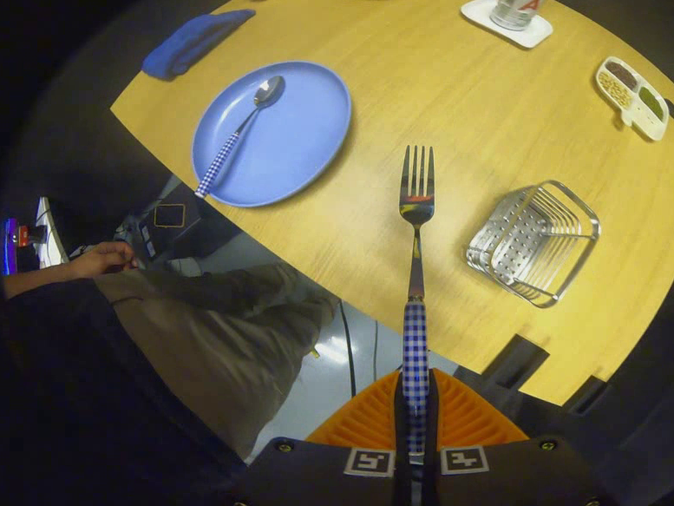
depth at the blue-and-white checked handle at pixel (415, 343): 12.3 centimeters
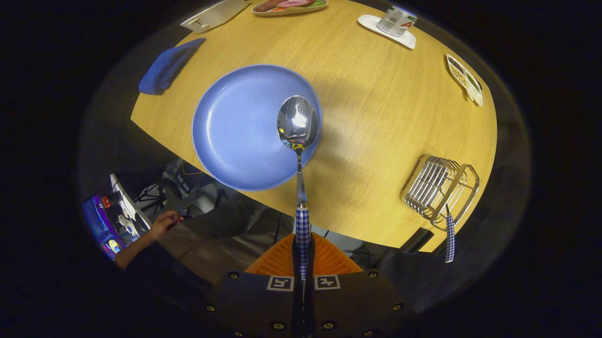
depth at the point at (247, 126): 21.2 centimeters
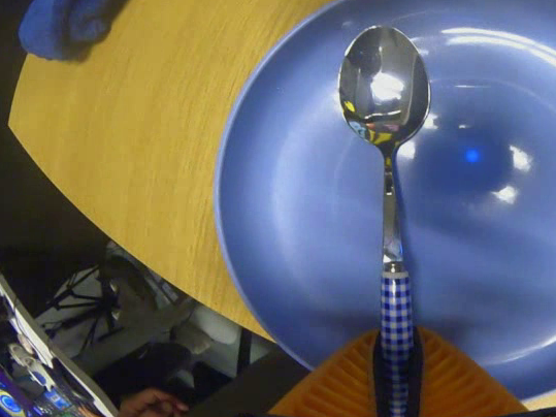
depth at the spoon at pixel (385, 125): 12.0 centimeters
